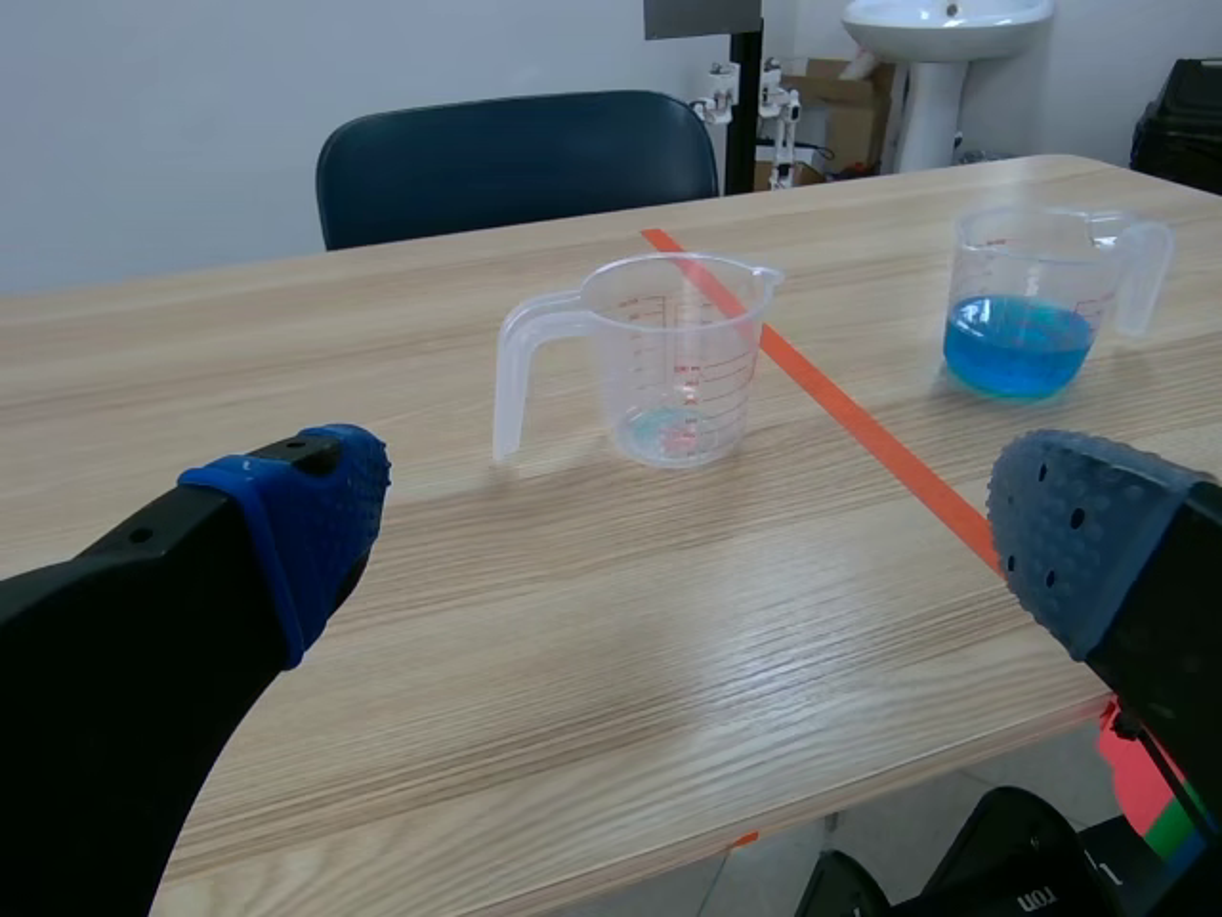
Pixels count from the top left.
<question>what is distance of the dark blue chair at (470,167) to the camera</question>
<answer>It's 81.9 cm away.</answer>
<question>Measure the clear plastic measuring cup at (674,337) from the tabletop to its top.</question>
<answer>I'd say 8.8 cm.</answer>
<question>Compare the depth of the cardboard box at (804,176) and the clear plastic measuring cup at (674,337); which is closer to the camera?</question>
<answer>The clear plastic measuring cup is closer.</answer>
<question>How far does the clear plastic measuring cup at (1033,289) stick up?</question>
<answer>It's 8.5 cm tall.</answer>
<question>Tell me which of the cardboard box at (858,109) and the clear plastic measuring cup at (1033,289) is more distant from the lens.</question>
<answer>The cardboard box sits farther back.</answer>
